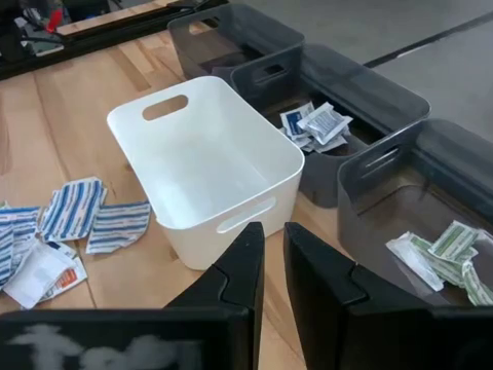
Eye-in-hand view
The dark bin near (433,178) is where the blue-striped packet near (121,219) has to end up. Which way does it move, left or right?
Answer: right
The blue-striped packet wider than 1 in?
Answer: yes
